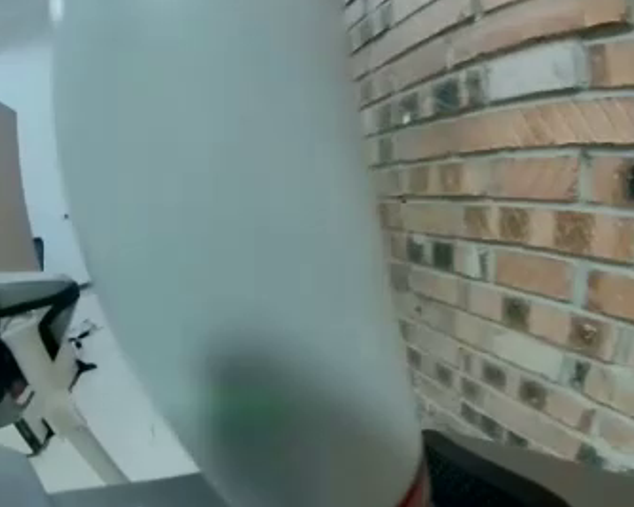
Query: Could you figure out which of pixel (x=500, y=418) and pixel (x=486, y=99) is farther away?
Result: pixel (x=500, y=418)
Query: Is pixel (x=521, y=395) or is pixel (x=610, y=422) the farther one from the camera?
Result: pixel (x=521, y=395)
Query: Distance of pixel (x=439, y=346) from camera < 0.3 meters?
Result: no
Query: Pixel (x=452, y=225) or pixel (x=500, y=69): which one is nearer the camera?
Result: pixel (x=500, y=69)
